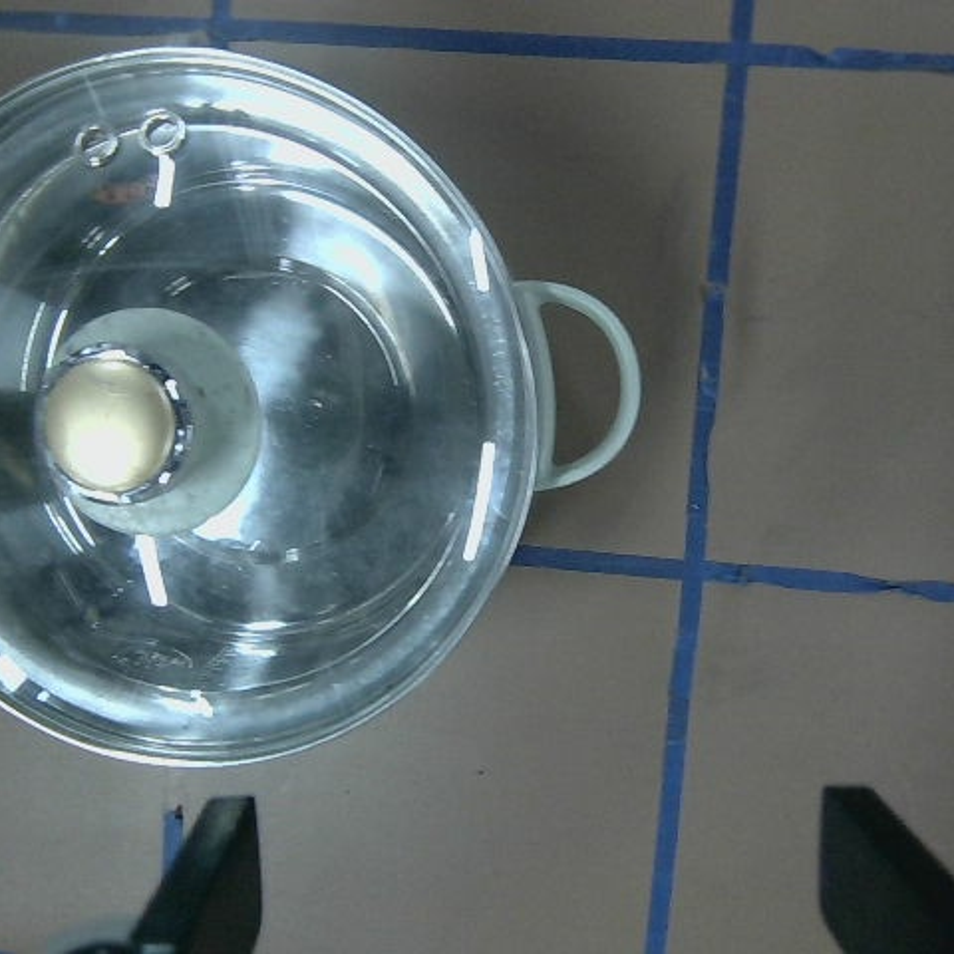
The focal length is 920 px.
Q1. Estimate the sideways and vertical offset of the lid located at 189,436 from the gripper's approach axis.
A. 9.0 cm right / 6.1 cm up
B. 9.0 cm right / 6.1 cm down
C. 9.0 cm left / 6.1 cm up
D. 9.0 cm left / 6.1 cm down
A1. C.

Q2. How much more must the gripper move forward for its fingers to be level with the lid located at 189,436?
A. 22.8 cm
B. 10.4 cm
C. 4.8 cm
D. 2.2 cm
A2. B.

